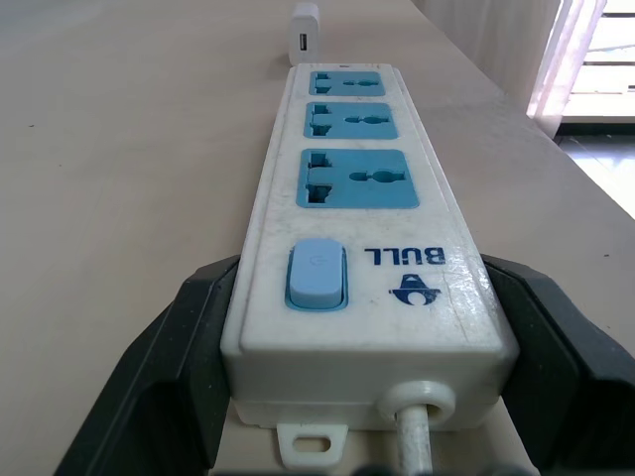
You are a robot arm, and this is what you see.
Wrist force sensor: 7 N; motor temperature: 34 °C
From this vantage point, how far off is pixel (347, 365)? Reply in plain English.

Its depth is about 75 mm.

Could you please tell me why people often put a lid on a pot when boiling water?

A lid keeps the heat in, so the water boils sooner.

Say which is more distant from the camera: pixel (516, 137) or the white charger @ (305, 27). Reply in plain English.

My answer is the white charger @ (305, 27).

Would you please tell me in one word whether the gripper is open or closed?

Open

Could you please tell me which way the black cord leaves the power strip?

The cord is white; it leaves toward the camera.

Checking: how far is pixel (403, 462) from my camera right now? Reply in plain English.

Close to 75 mm.

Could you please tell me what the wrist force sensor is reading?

The wrist force sensor is reading 7 N.

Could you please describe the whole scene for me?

A white power strip with three sockets lies on a pale surface, with the dark fingers of a gripper on either side of it. A small white charger stands just beyond its far end, and bright light comes in at the upper right.

